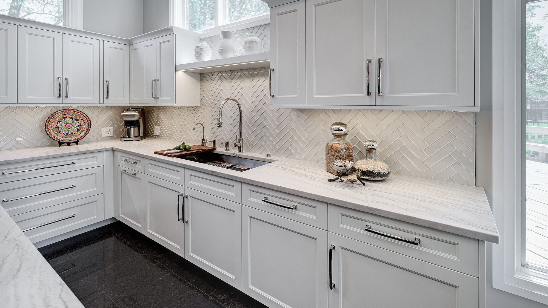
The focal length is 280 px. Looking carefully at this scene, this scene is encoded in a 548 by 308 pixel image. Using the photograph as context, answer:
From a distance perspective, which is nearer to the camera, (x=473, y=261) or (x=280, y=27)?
(x=473, y=261)

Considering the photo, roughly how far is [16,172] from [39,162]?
18 centimetres

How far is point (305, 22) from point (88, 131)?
2.90 meters

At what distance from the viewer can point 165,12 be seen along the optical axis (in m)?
3.58

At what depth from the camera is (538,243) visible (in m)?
1.53

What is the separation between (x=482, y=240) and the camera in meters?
1.08

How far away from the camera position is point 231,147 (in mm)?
2916

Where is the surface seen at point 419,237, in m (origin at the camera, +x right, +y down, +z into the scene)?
(0.63, 0.36, 1.22)

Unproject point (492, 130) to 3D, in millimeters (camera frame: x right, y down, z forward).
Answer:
(1224, -130, 1573)

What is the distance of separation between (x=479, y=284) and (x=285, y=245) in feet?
3.07

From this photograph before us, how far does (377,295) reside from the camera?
1357mm

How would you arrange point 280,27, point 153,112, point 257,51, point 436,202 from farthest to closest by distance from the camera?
point 153,112 > point 257,51 > point 280,27 > point 436,202

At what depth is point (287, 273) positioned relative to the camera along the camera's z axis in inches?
66.8

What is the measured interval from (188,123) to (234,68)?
1.03 metres

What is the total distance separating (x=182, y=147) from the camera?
2.79m

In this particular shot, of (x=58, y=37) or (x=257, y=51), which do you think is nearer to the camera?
(x=257, y=51)

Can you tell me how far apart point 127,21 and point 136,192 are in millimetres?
2412

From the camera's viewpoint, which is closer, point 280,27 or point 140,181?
point 280,27

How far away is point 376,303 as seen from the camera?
1365 mm

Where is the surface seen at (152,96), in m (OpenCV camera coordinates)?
(-1.38, -0.65, 3.18)

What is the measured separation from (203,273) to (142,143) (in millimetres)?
1788

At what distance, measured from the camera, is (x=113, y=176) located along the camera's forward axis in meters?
3.15

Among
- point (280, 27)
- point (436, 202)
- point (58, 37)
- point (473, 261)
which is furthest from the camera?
point (58, 37)
